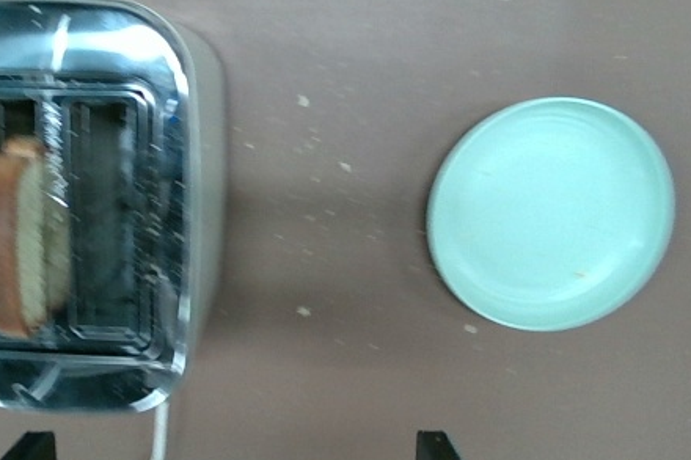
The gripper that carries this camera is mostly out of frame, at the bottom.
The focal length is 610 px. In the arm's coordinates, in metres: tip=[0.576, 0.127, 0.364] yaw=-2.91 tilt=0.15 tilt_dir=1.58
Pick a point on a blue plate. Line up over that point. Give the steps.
Blue plate: at (548, 222)
Where the gripper would land: (279, 185)
Gap right in the picture ~ 0.231 m
Gap up in the picture ~ -0.035 m
Picture right, in the arm's axes = (cos(yaw), sin(yaw)) = (cos(-2.91), sin(-2.91)) = (-0.973, -0.230)
Picture up, in the arm's axes = (-sin(yaw), cos(yaw)) = (0.230, -0.973)
Move = gap right * picture right + gap up * picture up = 0.231 * (-0.973, -0.230) + (-0.035) * (0.230, -0.973) = (-0.233, -0.019) m
Target = tip + move = (0.576, 0.127) + (-0.233, -0.019) = (0.343, 0.108) m
Distance to move = sqrt((-0.233)**2 + (-0.019)**2) = 0.234 m
Lined up already (within 0.02 m)? 0.234 >= 0.02, so no
